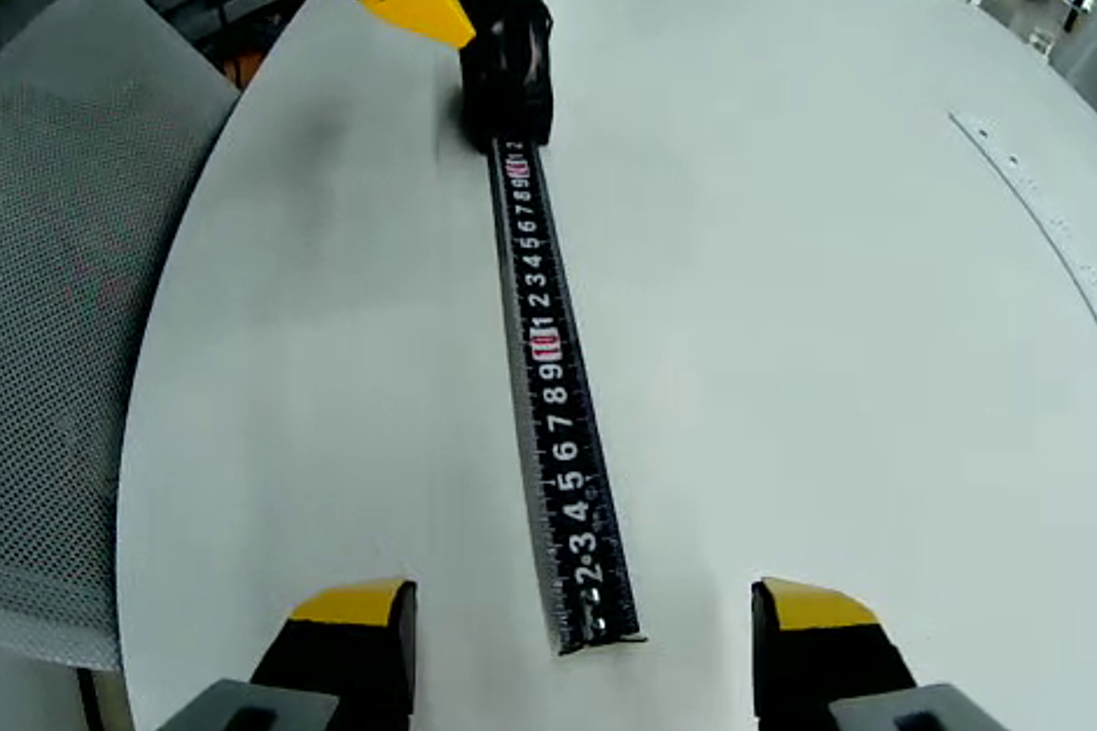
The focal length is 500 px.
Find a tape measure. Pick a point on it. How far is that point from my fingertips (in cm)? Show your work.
Where the fingertips would meet: pixel (583, 580), depth ≈ 12.5 cm
Tape measure: pixel (568, 493), depth ≈ 14.8 cm
Ahead = object depth - fingertip depth = 14.8 - 12.5 = 2.3 cm
Right of the fingertips ≈ -0.4 cm
Down from the fingertips ≈ -1.9 cm
Total distance = √(ahead² + right² + down²) = √(2.3² + (-0.4)² + (-1.9)²) = 3.0 cm
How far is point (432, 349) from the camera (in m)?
0.188
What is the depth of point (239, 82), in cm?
77.7
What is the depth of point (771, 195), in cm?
22.5
